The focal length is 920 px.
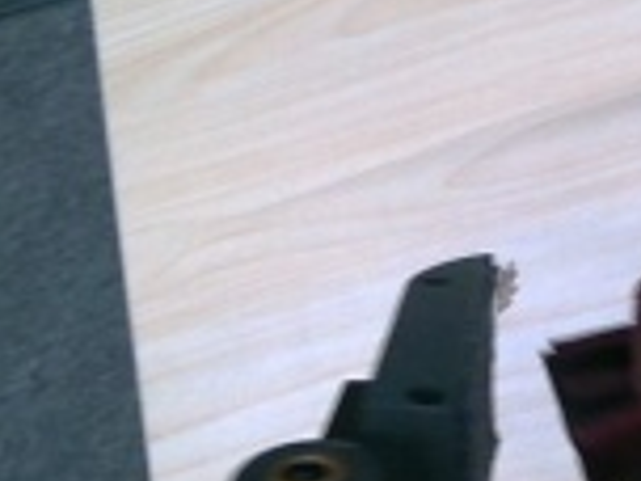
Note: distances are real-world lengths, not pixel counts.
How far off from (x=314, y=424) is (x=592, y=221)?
0.325ft

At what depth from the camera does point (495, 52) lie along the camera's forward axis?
0.296 m

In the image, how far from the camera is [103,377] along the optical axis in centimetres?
100.6

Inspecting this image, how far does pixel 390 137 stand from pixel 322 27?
2.00 inches

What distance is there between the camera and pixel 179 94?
327mm

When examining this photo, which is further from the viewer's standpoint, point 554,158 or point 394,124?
point 394,124

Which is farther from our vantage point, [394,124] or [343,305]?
[394,124]

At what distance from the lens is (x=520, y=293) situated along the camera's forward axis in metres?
0.258

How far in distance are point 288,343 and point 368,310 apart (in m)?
0.025

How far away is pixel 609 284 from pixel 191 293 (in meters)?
0.125

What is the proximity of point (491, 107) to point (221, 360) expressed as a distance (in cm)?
11.2

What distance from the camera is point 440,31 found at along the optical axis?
1.005ft

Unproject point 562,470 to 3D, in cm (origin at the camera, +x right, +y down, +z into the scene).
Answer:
(6.4, 6.1, 23.2)

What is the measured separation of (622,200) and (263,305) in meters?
0.111

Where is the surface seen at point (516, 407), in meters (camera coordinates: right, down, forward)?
(0.053, 0.045, 0.243)

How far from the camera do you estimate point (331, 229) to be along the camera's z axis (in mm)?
286

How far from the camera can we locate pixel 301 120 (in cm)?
30.7

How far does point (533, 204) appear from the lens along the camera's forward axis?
0.882 ft

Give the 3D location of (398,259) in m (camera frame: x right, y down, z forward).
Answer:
(0.024, 0.006, 0.275)

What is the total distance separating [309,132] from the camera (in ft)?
0.999
